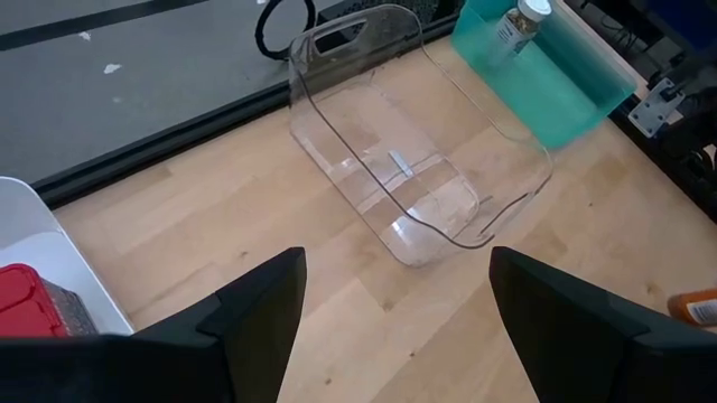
[request] Is the white tray seen at (56, 252) at less than 50 centimetres from the camera?
A: No
B: Yes
[reply] B
[request] Which lies at a shorter distance from the camera: the red tin seen at (24, 297) or point (160, 149)?
A: the red tin seen at (24, 297)
B: point (160, 149)
[reply] A
[request] Is point (381, 320) less than 16 centimetres out from the lens?
A: Yes
B: No
[reply] B
[request] Checking: how far is the white tray seen at (56, 252) from point (71, 141)?
A: 112.8 centimetres
B: 221.7 centimetres
C: 435.9 centimetres
[reply] A
[request] Give the depth of point (346, 252) relative to the camera.
A: 22.3 centimetres
B: 37.7 centimetres
[reply] B
